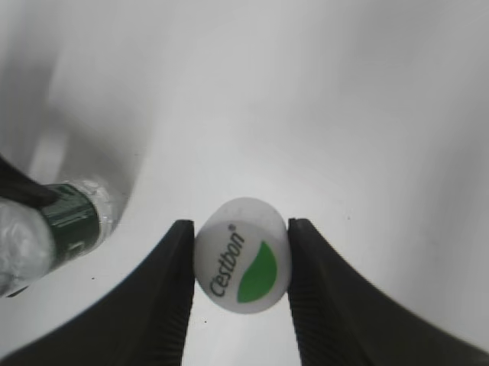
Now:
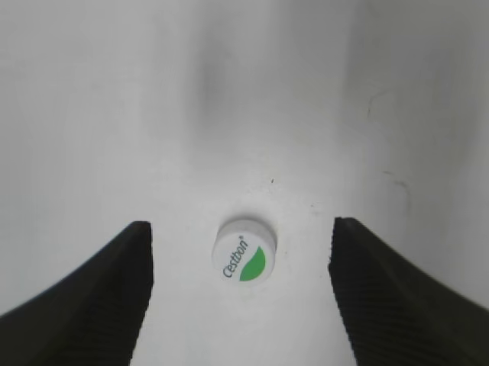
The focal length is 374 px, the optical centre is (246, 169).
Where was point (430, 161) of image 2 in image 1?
[454, 226]
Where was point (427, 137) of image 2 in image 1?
[455, 210]
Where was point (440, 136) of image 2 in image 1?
[463, 211]
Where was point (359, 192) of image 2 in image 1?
[402, 237]
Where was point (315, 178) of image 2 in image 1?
[374, 220]
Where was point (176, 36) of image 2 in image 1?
[307, 110]
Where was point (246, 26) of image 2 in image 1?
[353, 114]
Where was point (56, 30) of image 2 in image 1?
[232, 89]
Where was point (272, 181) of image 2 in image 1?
[344, 215]
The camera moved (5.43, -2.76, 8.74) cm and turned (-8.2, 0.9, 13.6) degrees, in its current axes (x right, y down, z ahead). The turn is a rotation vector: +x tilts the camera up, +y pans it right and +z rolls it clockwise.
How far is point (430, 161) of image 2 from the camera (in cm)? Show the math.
Match in image 1: (454, 226)
Lens distortion: small
With the camera's turn undone = (454, 226) rotated by (8.2, -0.9, -13.6) degrees = (447, 123)
Disparity in y = 123 - 161 = -38 px
Pixels from centre = 123 - 169 = -46 px
Depth = (focal length · move down - pixels from centre · move ahead) / disparity = (374 · (-2.76) - (-46) · 8.74) / (-38) = (-1032.24 - (-402.04)) / (-38) = -630.2 / (-38) = 16.6 cm
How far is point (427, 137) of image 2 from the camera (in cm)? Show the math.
Match in image 1: (455, 210)
Lens distortion: small
With the camera's turn undone = (455, 210) rotated by (8.2, -0.9, -13.6) degrees = (446, 107)
Disparity in y = 107 - 137 = -30 px
Pixels from centre = 107 - 169 = -62 px
Depth = (focal length · move down - pixels from centre · move ahead) / disparity = (374 · (-2.76) - (-62) · 8.74) / (-30) = (-1032.24 - (-541.88)) / (-30) = -490.36 / (-30) = 16.3 cm
